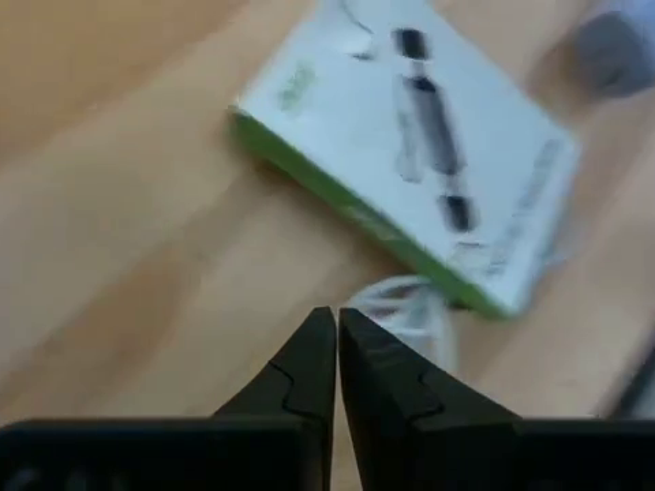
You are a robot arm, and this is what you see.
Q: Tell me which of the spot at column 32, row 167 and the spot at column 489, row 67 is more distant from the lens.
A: The spot at column 489, row 67
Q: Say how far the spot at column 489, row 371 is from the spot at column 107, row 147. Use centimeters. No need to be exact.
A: 17 centimeters
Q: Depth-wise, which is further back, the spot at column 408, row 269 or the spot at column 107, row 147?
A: The spot at column 408, row 269
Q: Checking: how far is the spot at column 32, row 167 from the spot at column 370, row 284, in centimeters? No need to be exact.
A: 12 centimeters
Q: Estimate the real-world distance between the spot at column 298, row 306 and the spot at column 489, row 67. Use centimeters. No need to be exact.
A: 12 centimeters
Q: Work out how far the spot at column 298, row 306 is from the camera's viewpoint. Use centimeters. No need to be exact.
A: 15 centimeters
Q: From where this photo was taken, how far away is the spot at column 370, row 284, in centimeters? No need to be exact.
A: 17 centimeters
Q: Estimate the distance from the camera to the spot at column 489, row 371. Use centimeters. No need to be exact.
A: 19 centimeters
